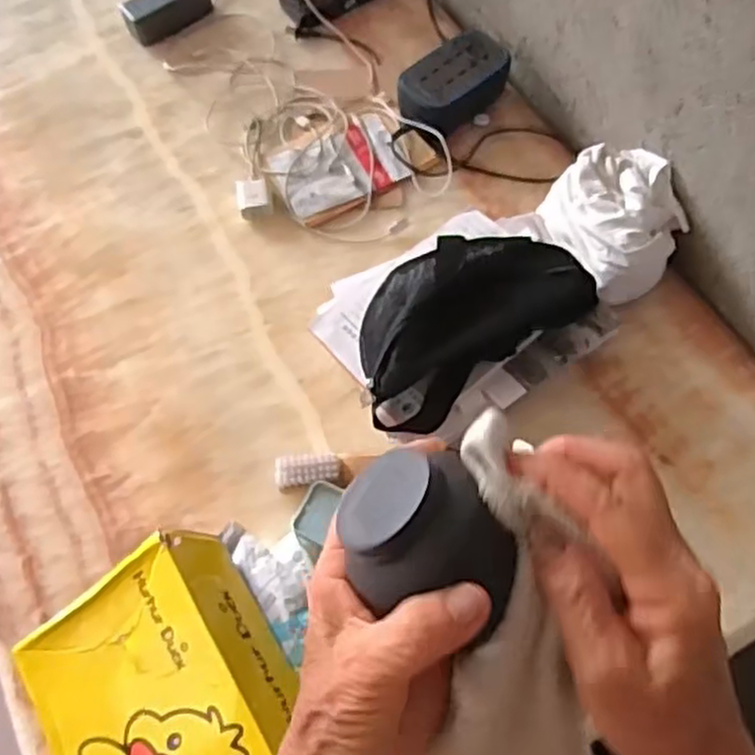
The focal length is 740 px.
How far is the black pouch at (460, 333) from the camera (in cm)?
81.2
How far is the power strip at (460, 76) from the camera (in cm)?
100.0
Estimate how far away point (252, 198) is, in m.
0.954
